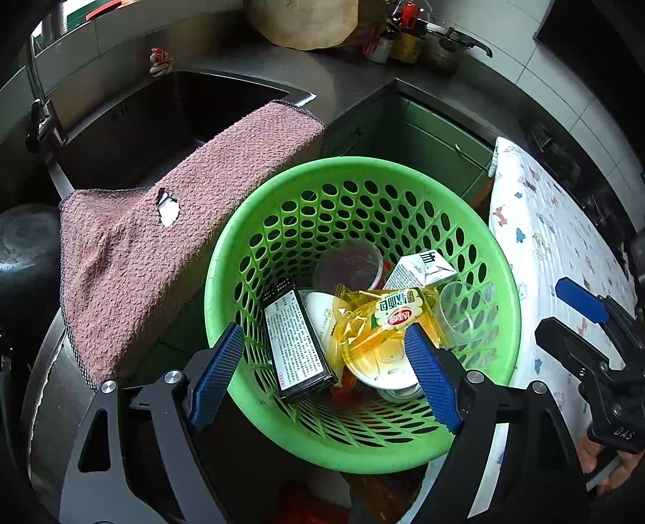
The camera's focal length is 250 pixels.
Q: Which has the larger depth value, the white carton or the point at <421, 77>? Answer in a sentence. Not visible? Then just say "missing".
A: Seen from the camera, of the white carton and the point at <421, 77> the further one is the point at <421, 77>.
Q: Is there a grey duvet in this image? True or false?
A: false
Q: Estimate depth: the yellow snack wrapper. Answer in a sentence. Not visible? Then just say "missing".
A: In camera coordinates, the yellow snack wrapper has a depth of 18.8 centimeters.
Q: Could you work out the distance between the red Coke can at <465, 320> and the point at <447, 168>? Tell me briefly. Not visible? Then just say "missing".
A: missing
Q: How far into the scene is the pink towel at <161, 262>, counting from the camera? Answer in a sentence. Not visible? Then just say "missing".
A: The scene depth at the pink towel at <161, 262> is 17.4 centimeters.
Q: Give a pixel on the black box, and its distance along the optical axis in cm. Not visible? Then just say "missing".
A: <296, 343>, 19.3 centimeters
